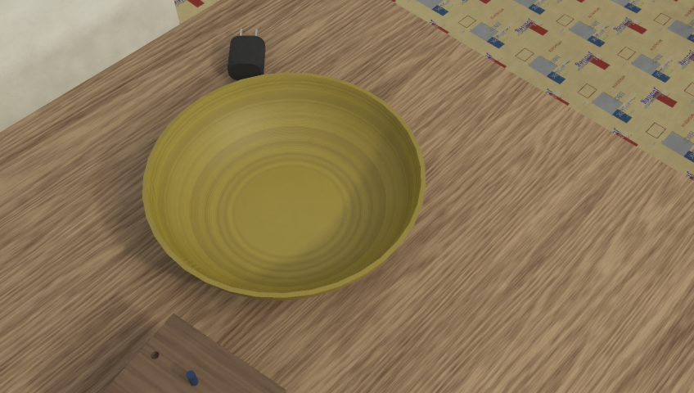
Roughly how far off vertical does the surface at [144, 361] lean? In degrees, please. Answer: 90 deg
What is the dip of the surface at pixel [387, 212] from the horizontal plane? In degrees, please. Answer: 39 deg
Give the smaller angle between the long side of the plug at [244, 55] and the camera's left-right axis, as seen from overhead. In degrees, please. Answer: 89 deg
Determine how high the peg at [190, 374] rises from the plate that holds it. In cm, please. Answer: 1 cm
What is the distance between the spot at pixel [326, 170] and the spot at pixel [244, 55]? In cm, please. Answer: 12 cm
